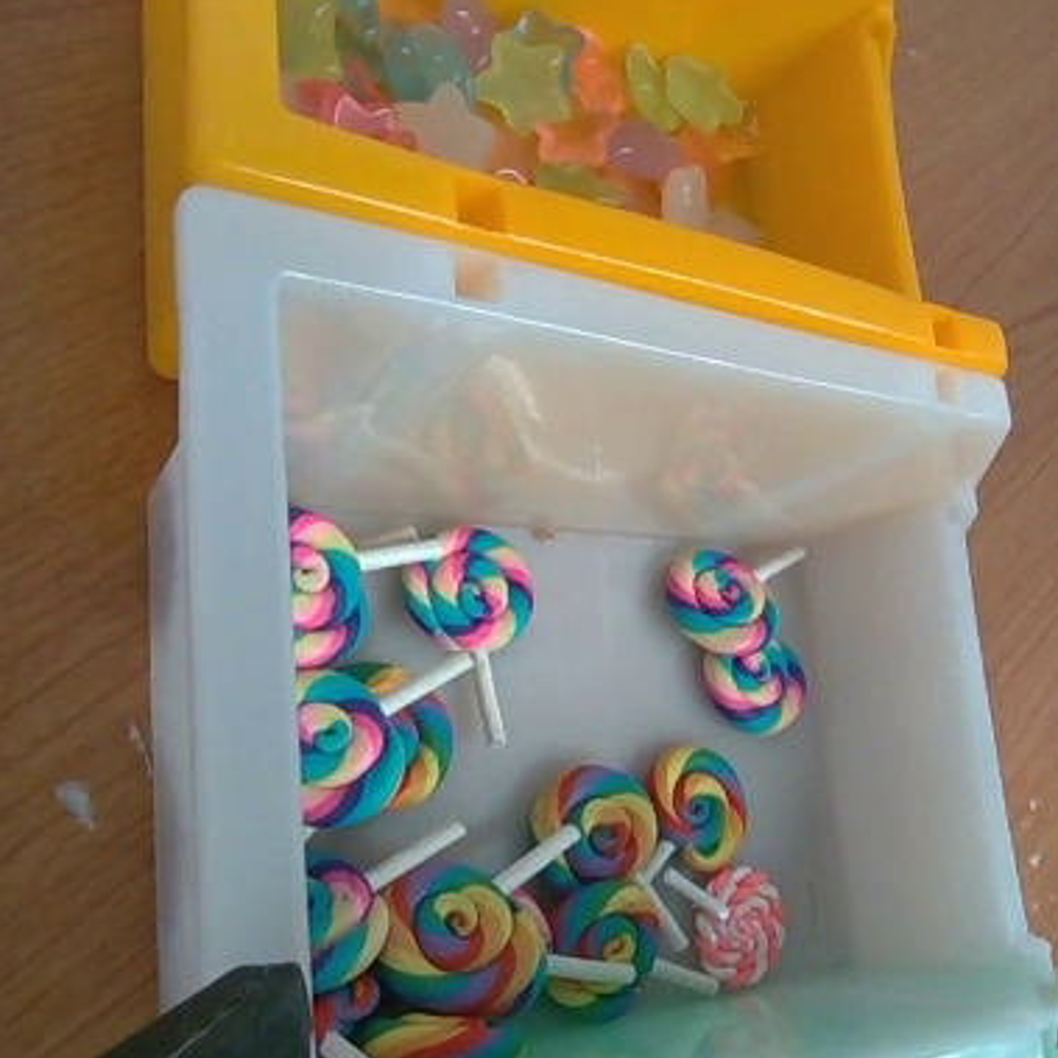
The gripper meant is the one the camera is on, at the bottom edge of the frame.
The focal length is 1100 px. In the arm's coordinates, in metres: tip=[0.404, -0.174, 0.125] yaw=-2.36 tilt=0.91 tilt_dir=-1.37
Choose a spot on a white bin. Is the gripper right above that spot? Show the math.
White bin: at (378, 378)
Going straight down, the gripper lands at: (349, 1004)
Gap right in the image ~ -0.016 m, ignoring height (the point only appears right of the landing spot because of the viewpoint)
Gap up in the image ~ 0.083 m
Image right, in the arm's axes = (cos(yaw), sin(yaw)) = (cos(-2.36), sin(-2.36)) = (-0.710, -0.704)
Image up, in the arm's axes = (-sin(yaw), cos(yaw)) = (0.704, -0.710)
Move = gap right * image right + gap up * image up = -0.016 * (-0.710, -0.704) + 0.083 * (0.704, -0.710) = (0.070, -0.048) m
New position = tip + move = (0.404, -0.174) + (0.070, -0.048) = (0.474, -0.222) m
Distance to move = sqrt(0.070**2 + (-0.048)**2) = 0.085 m
Lined up (within 0.02 m)? 0.085 >= 0.02, so no
